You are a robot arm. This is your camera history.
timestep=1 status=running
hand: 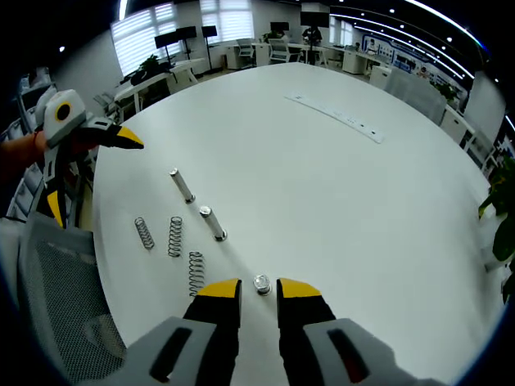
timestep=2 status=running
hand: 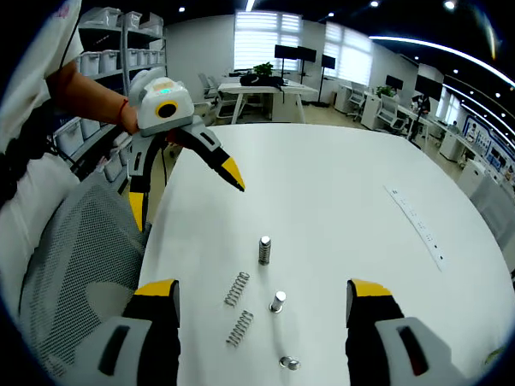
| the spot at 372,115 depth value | 2935 mm |
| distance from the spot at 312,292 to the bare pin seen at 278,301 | 77 mm |
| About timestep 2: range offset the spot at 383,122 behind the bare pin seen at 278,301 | 2705 mm |
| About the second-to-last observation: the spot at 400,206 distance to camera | 206 mm |
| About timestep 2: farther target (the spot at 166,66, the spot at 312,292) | The spot at 166,66 |
